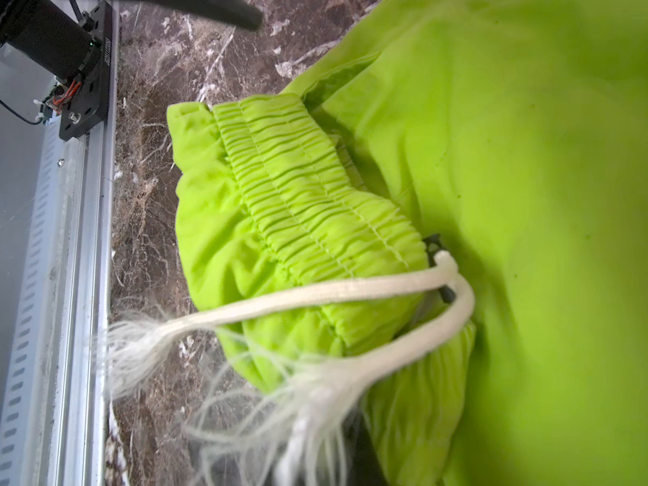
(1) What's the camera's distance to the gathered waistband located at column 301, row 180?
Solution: 4.4in.
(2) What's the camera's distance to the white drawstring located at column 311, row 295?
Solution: 3.5in.
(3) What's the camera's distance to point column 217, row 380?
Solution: 6.4in.
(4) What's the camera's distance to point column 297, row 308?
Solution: 3.5in.
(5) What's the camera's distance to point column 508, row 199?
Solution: 4.5in.
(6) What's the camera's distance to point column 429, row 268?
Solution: 3.9in.
